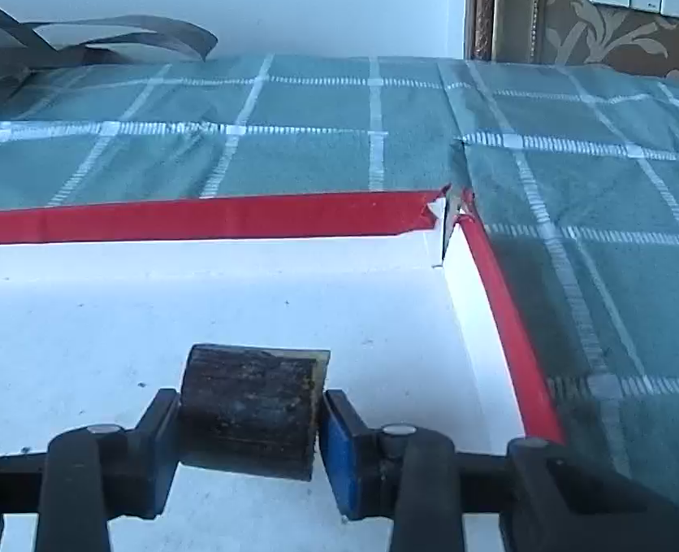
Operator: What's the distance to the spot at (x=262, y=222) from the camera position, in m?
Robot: The estimated depth of the spot at (x=262, y=222) from the camera is 0.254 metres.
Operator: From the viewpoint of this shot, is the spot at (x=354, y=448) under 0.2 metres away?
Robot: Yes
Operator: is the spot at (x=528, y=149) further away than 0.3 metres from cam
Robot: Yes
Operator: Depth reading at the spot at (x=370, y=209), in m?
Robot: The spot at (x=370, y=209) sits 0.254 metres from the camera.
